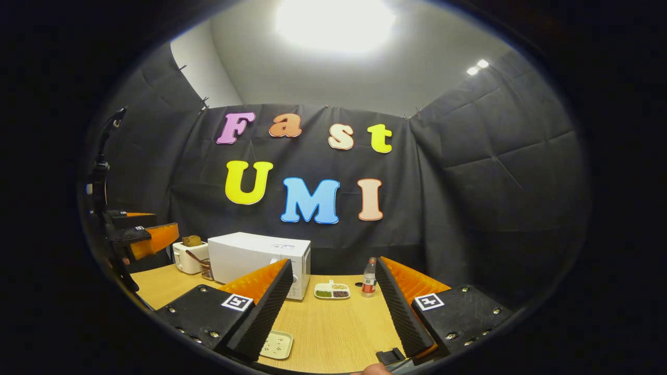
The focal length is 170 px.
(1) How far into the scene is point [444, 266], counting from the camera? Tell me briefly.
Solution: Point [444, 266] lies at roughly 26.9 inches from the camera.
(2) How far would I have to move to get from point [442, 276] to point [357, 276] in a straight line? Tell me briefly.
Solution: Measured in 3D, the distance from point [442, 276] to point [357, 276] is 19.4 inches.
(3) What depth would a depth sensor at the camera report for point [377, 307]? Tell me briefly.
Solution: Measured from the camera, point [377, 307] is 18.4 inches away.
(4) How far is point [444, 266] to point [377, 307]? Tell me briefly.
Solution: As the crow flies, point [444, 266] to point [377, 307] is 19.5 inches.
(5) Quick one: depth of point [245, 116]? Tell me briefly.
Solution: The estimated depth of point [245, 116] from the camera is 42.5 inches.
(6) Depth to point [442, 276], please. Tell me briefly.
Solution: Point [442, 276] appears at a camera distance of 26.3 inches.
